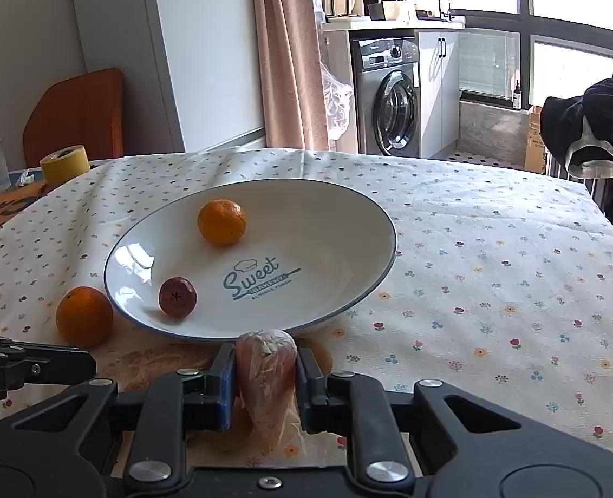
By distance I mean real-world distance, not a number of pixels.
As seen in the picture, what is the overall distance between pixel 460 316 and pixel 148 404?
0.735ft

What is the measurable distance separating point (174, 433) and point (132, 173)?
0.57 m

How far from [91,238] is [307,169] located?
27.1 centimetres

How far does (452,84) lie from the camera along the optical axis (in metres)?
2.40

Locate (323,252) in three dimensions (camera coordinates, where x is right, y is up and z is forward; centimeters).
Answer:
(1.3, -0.3, 31.5)

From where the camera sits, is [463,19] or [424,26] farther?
[463,19]

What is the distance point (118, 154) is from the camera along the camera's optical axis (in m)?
1.06

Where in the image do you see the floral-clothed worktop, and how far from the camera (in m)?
(501,280), 0.281 m

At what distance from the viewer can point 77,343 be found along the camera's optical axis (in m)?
0.24

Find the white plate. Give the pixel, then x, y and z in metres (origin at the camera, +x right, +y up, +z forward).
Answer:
(312,246), at (0.005, 0.002, 0.323)

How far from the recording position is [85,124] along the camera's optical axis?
3.521 feet

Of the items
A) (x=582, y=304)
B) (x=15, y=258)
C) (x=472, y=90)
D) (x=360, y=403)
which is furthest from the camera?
(x=472, y=90)

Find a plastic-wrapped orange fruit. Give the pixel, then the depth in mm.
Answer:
[265,376], 117 mm

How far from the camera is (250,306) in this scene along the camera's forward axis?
27.3cm

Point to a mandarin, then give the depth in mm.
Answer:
(223,222), 326 mm

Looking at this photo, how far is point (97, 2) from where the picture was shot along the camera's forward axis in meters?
1.01

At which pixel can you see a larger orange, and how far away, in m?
(84, 316), 0.237 m

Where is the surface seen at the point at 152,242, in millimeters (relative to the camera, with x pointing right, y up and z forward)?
(-127, 6, 319)

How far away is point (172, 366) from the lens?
0.763 ft

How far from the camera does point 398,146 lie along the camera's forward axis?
6.546ft

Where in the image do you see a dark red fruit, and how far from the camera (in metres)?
(177, 297), 0.259 metres

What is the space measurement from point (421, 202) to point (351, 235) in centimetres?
12.8

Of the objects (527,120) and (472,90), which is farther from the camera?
(472,90)
